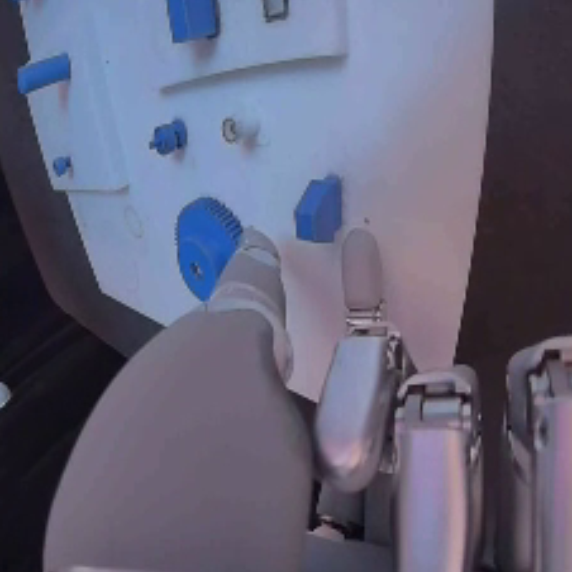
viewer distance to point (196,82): 6.6 inches.
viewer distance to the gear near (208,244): 7.6 inches.
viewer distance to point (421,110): 4.5 inches.
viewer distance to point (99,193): 11.0 inches.
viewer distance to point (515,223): 4.5 inches.
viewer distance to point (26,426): 25.0 inches.
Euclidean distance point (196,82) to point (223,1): 1.7 inches.
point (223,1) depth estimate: 5.2 inches.
